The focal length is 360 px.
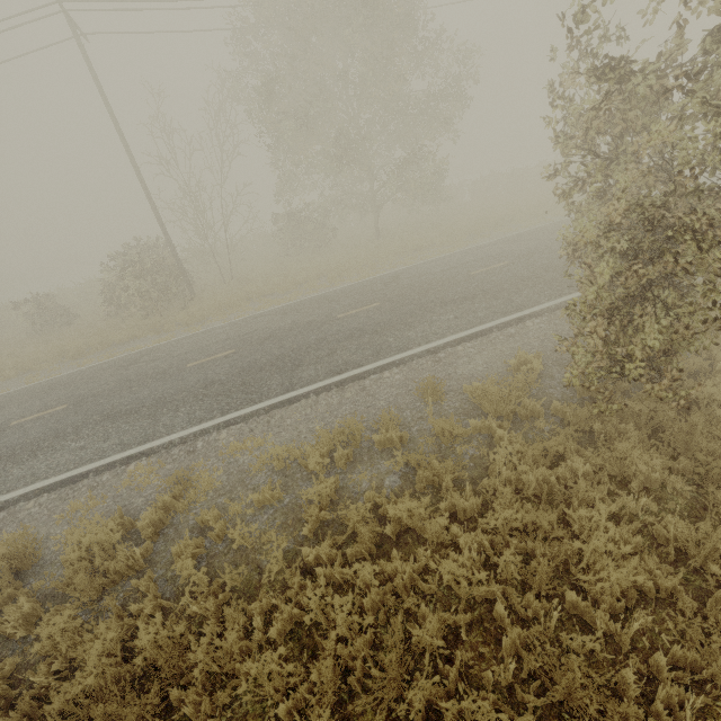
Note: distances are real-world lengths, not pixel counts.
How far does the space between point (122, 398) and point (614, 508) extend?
11.4 meters

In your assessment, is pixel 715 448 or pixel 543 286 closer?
pixel 715 448

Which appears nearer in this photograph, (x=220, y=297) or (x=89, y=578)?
(x=89, y=578)

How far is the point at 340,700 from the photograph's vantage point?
3.74 metres

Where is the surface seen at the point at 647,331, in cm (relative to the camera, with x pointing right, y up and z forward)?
(355, 36, 446)

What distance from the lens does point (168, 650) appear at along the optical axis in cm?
394

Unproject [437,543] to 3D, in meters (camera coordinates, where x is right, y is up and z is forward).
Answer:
(1.06, -2.52, 4.97)

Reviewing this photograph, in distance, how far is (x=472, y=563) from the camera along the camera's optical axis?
443 centimetres

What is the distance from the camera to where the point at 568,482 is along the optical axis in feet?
15.9

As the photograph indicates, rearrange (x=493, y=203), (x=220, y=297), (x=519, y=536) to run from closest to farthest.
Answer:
(x=519, y=536), (x=220, y=297), (x=493, y=203)

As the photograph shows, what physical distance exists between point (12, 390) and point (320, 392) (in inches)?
498

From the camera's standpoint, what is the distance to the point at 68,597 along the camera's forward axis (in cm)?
531

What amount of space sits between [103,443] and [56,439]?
64.5 inches

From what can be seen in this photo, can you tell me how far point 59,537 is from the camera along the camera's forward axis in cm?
638

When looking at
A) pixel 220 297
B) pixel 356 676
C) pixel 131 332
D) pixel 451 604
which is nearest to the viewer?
pixel 356 676

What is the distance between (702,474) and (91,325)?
24.3 meters

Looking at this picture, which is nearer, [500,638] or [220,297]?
[500,638]

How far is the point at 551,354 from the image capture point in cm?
794

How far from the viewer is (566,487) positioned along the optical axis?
5.28 m

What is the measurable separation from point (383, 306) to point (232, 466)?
6.98m

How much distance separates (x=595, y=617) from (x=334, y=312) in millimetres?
10290

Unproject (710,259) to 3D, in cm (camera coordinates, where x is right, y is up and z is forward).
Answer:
(380, 109, 391)
